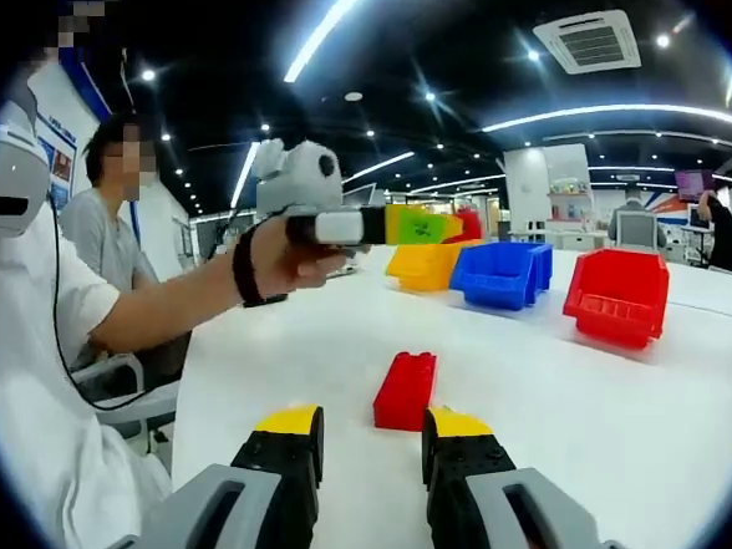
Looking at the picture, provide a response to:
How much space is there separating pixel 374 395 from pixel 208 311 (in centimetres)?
18.9

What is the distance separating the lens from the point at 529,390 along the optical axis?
0.483 feet

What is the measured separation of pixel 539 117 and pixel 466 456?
443.4 centimetres

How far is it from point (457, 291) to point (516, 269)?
115 mm

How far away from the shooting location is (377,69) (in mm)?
2253

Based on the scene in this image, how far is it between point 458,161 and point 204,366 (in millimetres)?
5443

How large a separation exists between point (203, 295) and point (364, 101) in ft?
11.728

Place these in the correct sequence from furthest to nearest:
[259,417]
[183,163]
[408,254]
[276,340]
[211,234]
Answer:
1. [211,234]
2. [183,163]
3. [408,254]
4. [276,340]
5. [259,417]

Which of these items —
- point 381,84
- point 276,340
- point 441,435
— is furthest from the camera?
point 381,84

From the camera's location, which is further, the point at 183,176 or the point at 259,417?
the point at 183,176

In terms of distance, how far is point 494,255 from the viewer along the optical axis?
422 millimetres

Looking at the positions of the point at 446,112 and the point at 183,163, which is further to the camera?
the point at 183,163

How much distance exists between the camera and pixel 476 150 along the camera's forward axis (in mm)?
4323

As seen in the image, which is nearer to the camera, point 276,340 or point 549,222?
point 276,340

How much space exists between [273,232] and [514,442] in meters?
0.232

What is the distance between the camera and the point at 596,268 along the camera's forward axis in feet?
0.715

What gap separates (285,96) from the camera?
261.9 cm

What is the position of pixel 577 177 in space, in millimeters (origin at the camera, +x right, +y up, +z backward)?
(2907, 1398, -2574)

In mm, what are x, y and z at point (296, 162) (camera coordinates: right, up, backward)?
(-60, 98, -208)

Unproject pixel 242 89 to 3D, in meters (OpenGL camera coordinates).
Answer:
(-1.456, 2.193, -2.248)

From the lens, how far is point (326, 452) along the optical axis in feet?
0.401

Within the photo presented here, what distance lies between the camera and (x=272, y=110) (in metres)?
2.876

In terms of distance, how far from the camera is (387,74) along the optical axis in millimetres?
2340
